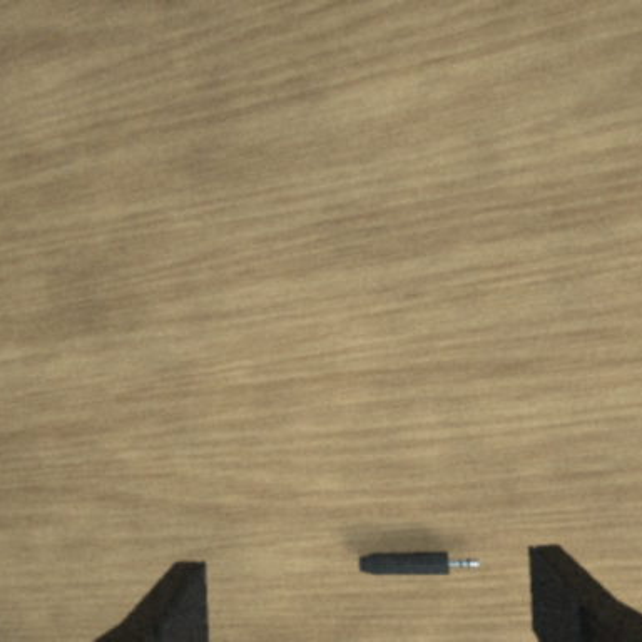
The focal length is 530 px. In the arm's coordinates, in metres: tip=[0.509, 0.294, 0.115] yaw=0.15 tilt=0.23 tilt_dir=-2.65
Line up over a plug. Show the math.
Plug: pixel (412, 564)
Where the gripper would land: (411, 464)
Error right in the picture ≈ 0.000 m
Error up in the picture ≈ -0.044 m
Picture right, in the arm's axes = (cos(yaw), sin(yaw)) = (cos(0.15), sin(0.15)) = (0.989, 0.149)
Picture up, in the arm's axes = (-sin(yaw), cos(yaw)) = (-0.149, 0.989)
Move = error right · picture right + error up · picture up = 0.000 · (0.989, 0.149) + (-0.044) · (-0.149, 0.989) = (0.007, -0.044) m
Target = tip + move = (0.509, 0.294) + (0.007, -0.044) = (0.516, 0.250) m
Length of the move = √(0.007² + (-0.044)²) = 0.045 m
Lined up before the move (within 0.02 m)? 0.045 ≥ 0.02, so no
